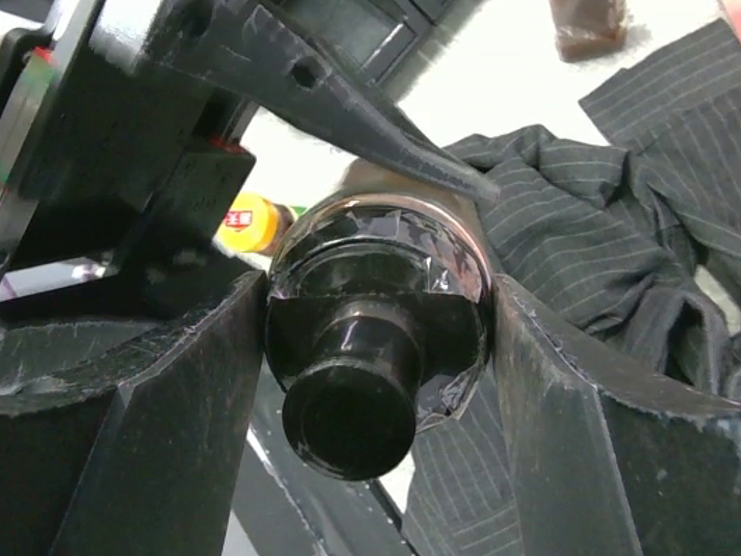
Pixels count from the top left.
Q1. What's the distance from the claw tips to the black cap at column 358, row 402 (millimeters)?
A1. 51

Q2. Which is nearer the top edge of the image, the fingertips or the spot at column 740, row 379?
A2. the fingertips

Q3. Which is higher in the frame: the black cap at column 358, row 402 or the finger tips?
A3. the finger tips

